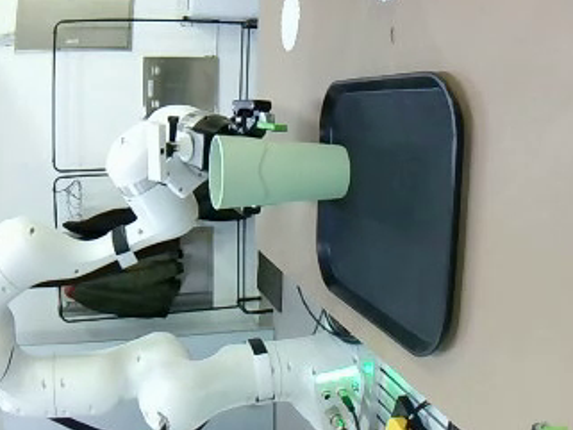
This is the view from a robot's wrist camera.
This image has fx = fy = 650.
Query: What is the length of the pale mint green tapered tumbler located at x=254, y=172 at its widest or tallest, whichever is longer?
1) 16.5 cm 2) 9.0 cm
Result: 1
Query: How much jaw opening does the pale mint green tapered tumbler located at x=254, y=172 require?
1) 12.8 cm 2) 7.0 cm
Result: 2
